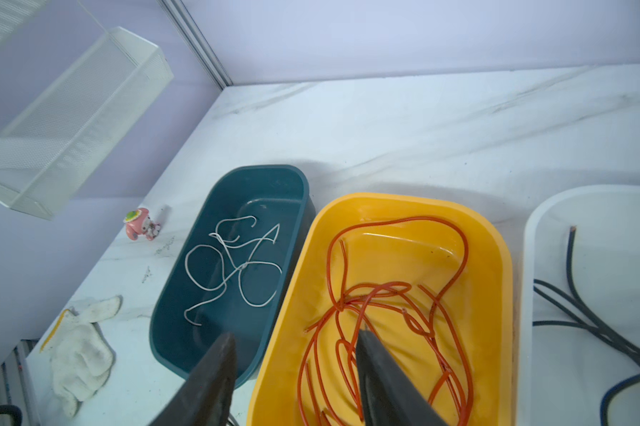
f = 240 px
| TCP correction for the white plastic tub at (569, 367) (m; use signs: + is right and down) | 0.206, 0.092 |
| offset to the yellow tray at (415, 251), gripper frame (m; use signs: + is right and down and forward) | 0.134, 0.070, 0.148 |
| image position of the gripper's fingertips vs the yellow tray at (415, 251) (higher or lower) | lower |
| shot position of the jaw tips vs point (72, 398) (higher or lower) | higher |
